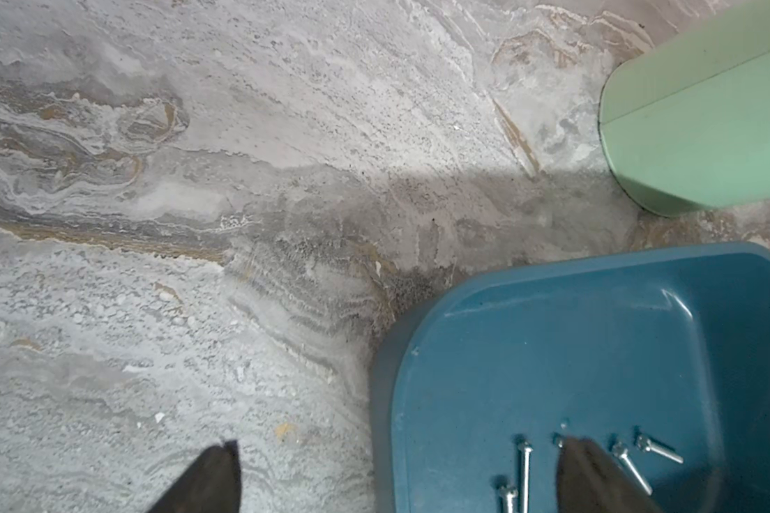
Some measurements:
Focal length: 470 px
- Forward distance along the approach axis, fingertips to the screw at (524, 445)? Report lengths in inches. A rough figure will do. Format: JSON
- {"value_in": 4}
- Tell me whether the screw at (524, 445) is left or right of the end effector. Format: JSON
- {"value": "right"}
